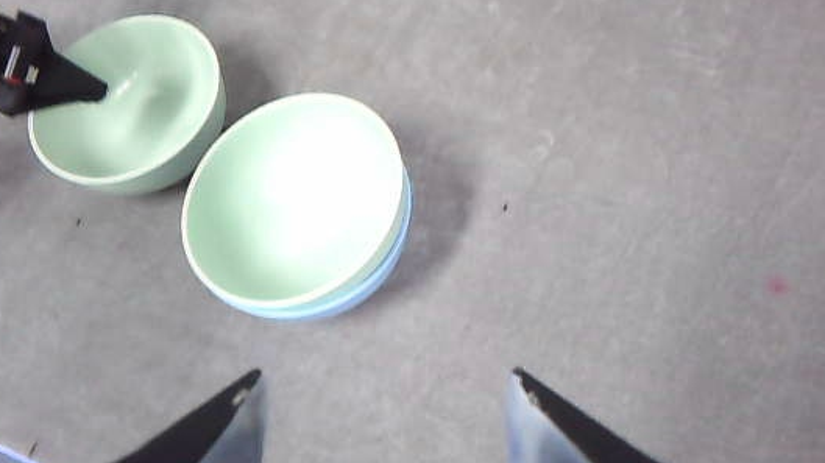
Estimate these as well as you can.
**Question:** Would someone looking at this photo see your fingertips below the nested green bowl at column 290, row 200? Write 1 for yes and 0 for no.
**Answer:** 1

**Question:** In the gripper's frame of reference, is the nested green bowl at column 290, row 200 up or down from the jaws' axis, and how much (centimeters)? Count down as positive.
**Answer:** 6.0

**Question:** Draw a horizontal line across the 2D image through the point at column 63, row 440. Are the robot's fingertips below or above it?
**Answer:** above

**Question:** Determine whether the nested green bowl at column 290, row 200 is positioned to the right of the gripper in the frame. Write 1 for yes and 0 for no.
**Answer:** 0

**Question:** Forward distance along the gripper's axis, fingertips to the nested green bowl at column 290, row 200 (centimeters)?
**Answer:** 31.9

